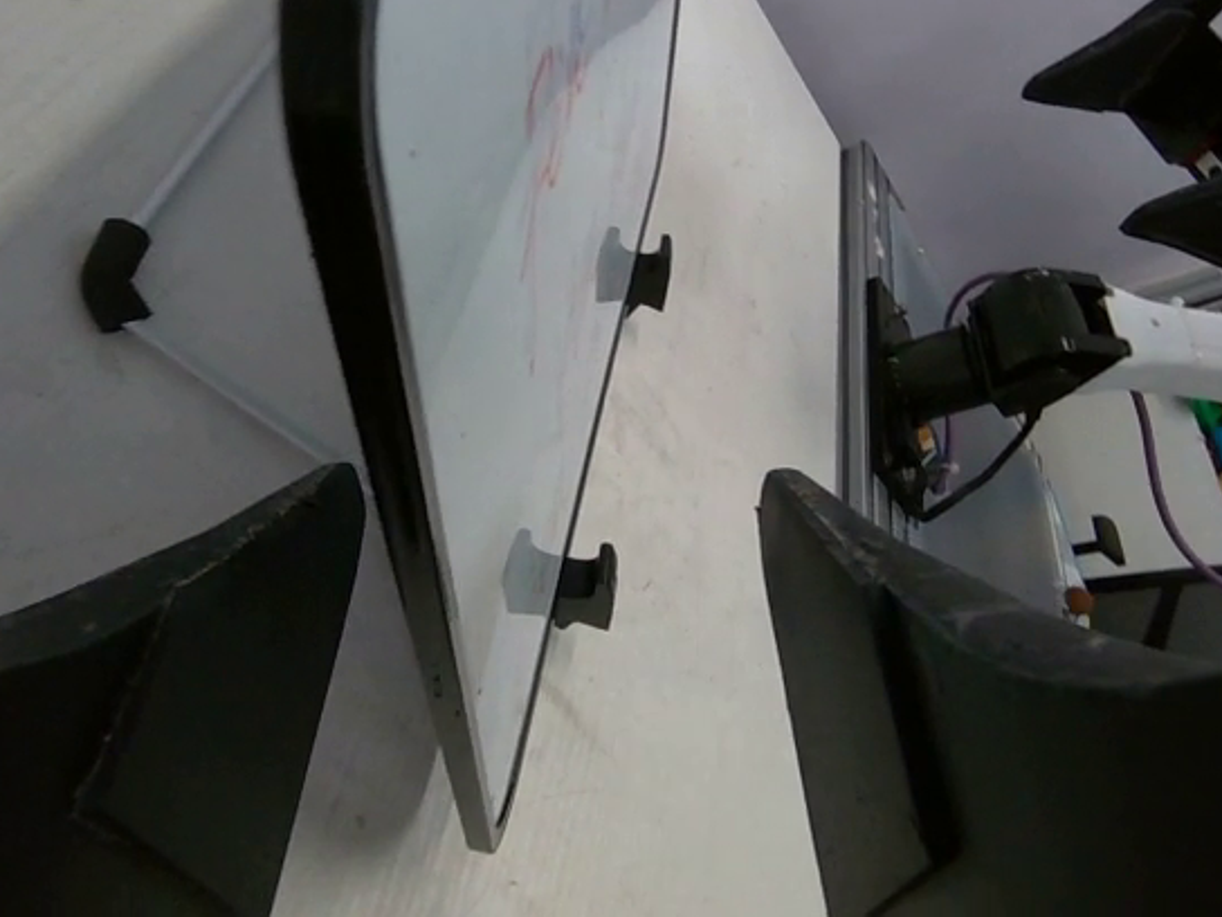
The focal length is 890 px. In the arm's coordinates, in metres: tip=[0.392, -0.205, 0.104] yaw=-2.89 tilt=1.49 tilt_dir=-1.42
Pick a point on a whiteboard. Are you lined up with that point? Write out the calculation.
Whiteboard: at (497, 16)
Going straight down, the gripper lands at: (519, 498)
Offset right in the picture ~ -0.064 m
Offset up in the picture ~ 0.017 m
Picture right, in the arm's axes = (cos(yaw), sin(yaw)) = (cos(-2.89), sin(-2.89)) = (-0.969, -0.249)
Picture up, in the arm's axes = (-sin(yaw), cos(yaw)) = (0.249, -0.969)
Move = offset right * picture right + offset up * picture up = -0.064 * (-0.969, -0.249) + 0.017 * (0.249, -0.969) = (0.066, -0.001) m
New position = tip + move = (0.392, -0.205) + (0.066, -0.001) = (0.458, -0.206) m
Length of the move = sqrt(0.066**2 + (-0.001)**2) = 0.066 m
Lined up (within 0.02 m)? 0.066 >= 0.02, so no
